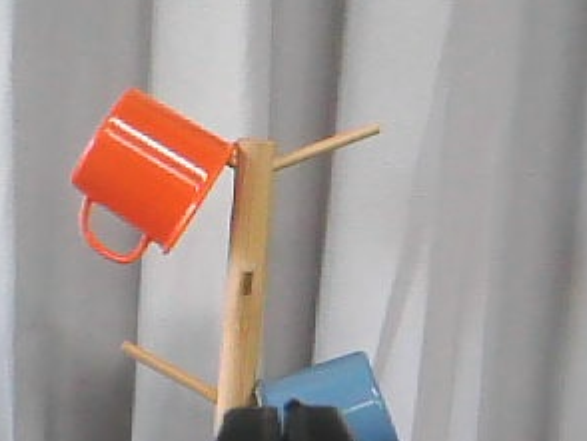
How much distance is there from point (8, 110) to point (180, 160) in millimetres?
218

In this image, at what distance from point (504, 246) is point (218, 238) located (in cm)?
20.3

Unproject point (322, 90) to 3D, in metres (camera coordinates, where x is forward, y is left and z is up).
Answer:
(0.707, -0.021, 0.093)

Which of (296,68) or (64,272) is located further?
(64,272)

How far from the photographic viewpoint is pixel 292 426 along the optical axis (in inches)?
4.45

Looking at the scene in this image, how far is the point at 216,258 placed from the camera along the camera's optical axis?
703 mm

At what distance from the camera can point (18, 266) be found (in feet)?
2.349

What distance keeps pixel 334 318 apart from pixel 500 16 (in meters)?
0.242

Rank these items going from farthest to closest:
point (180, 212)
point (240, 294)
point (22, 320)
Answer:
1. point (22, 320)
2. point (240, 294)
3. point (180, 212)

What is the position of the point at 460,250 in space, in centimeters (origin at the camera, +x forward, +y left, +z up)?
(69.6, -11.8, -2.1)

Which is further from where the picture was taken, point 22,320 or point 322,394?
point 22,320

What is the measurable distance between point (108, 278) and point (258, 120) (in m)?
0.183

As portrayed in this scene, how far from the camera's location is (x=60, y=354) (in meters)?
0.758

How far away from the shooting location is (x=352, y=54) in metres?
0.680

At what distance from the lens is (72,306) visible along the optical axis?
0.752 metres

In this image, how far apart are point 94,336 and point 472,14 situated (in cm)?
37.0

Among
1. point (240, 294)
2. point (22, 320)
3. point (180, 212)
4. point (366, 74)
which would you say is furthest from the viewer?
point (22, 320)

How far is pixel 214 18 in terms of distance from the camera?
26.17 inches

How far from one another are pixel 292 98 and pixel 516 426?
0.960ft

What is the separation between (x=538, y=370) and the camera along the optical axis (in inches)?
28.62

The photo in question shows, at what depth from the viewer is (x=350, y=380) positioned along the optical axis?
1.850ft

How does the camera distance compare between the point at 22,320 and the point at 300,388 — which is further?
the point at 22,320

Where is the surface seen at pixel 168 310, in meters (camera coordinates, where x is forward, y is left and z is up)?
(0.730, 0.093, -0.067)
